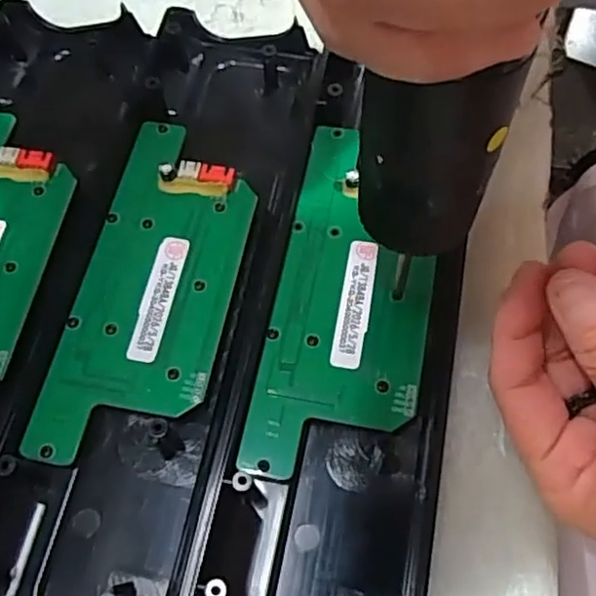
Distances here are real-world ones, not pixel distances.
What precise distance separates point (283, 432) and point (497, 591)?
82 millimetres

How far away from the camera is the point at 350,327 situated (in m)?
0.224

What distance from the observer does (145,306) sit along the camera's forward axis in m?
0.228

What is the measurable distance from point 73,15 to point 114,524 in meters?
0.229

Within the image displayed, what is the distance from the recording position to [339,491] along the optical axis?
20.7cm

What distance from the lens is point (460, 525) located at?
205 millimetres

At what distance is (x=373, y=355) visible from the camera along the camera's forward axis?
22.0cm

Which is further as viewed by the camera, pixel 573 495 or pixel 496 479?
pixel 496 479

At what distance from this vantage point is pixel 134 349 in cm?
22.1

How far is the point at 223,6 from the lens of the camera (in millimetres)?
306

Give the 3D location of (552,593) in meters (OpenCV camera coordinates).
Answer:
(0.079, 0.092, 0.197)

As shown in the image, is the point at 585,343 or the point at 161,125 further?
the point at 161,125

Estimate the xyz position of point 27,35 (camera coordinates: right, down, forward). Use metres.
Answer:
(-0.120, -0.117, 0.287)

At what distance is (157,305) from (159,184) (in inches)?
2.04

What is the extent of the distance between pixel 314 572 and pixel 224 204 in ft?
0.441

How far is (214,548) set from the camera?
0.189 meters

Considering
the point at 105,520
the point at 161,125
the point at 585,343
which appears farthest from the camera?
the point at 161,125

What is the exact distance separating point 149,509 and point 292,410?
0.183ft

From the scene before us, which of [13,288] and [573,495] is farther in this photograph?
[13,288]

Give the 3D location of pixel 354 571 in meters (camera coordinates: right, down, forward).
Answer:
(0.017, 0.084, 0.196)

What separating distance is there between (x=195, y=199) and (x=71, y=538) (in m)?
0.127

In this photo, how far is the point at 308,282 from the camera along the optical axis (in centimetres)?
23.2

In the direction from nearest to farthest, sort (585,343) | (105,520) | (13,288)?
(585,343) < (105,520) < (13,288)
